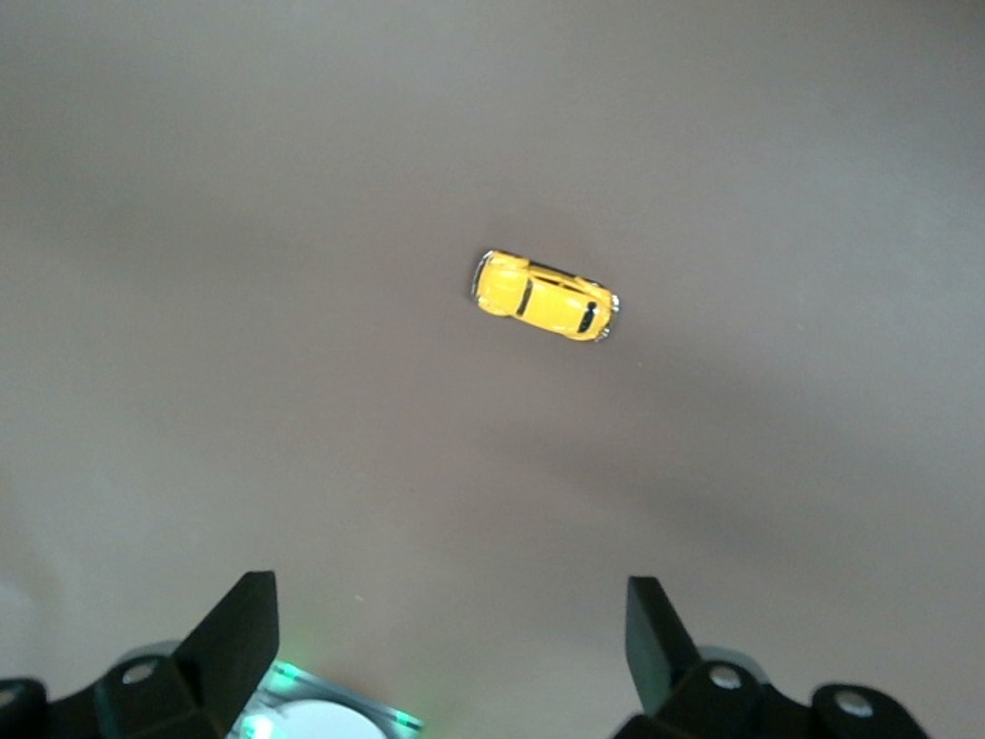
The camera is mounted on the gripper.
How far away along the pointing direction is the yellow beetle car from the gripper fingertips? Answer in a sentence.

Moving straight along its axis, the tool tip reaches the level of the yellow beetle car after 288 millimeters.

